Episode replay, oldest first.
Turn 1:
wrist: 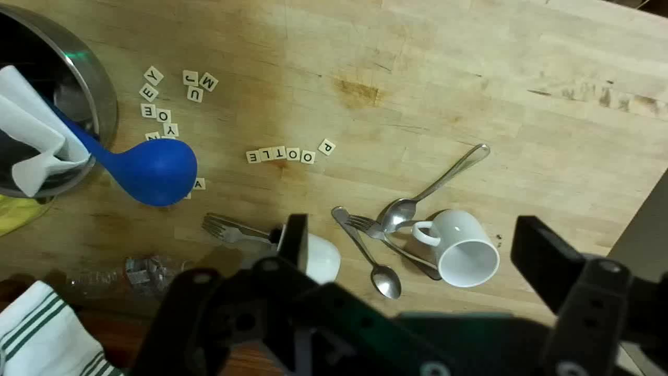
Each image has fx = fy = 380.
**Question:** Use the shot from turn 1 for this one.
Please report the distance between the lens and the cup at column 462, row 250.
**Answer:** 548 millimeters

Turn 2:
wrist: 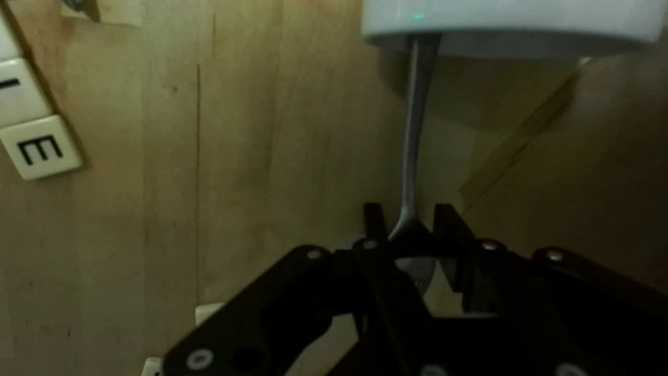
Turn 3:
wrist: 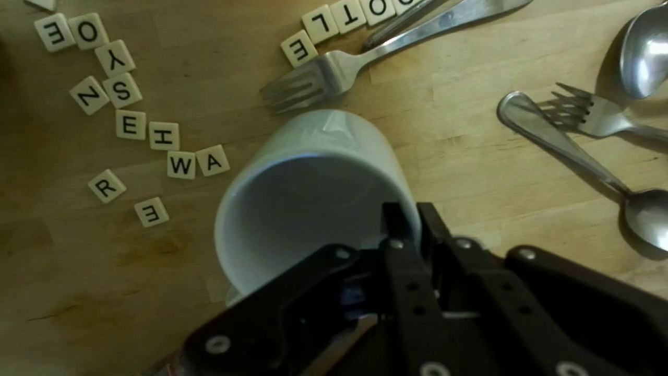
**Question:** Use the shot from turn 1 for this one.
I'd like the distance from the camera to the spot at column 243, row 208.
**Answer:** 588 millimeters

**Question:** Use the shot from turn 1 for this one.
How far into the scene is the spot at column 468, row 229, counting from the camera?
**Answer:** 518 millimeters

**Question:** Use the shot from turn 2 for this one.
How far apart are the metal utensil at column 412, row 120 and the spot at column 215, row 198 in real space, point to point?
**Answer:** 83 millimeters

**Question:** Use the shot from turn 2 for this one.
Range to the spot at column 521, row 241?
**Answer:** 201 millimeters

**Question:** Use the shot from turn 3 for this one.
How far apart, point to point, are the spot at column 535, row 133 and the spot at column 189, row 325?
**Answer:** 301 millimeters

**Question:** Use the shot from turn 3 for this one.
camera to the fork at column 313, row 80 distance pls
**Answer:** 250 millimeters

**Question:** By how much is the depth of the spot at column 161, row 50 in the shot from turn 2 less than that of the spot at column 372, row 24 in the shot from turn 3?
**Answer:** 113 millimeters

